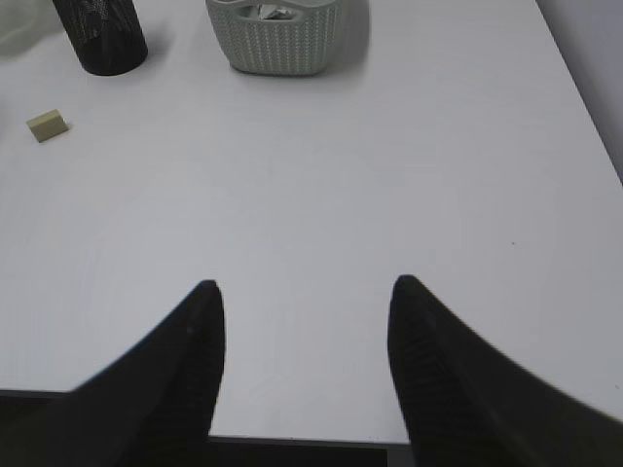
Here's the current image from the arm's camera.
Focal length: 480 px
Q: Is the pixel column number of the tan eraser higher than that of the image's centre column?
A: no
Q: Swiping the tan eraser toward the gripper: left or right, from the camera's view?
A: right
